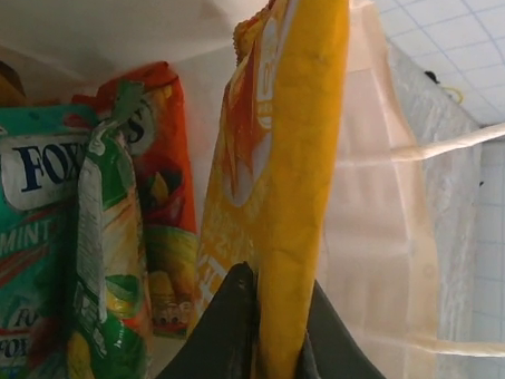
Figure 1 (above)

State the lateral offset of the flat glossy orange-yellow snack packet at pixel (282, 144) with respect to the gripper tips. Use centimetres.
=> 0.2 centimetres right
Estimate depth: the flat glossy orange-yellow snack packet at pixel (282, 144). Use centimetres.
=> approx. 7.2 centimetres
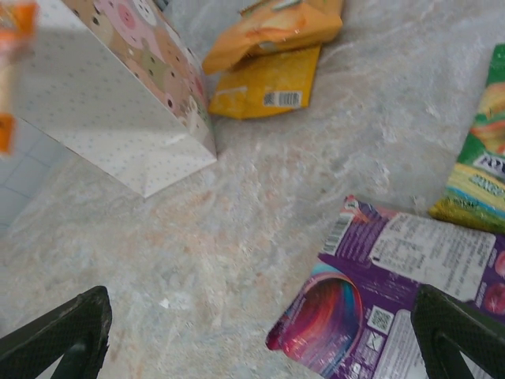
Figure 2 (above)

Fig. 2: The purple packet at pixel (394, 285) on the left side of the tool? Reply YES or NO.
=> NO
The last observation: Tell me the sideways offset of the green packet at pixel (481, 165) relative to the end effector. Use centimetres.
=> 14.6 centimetres right
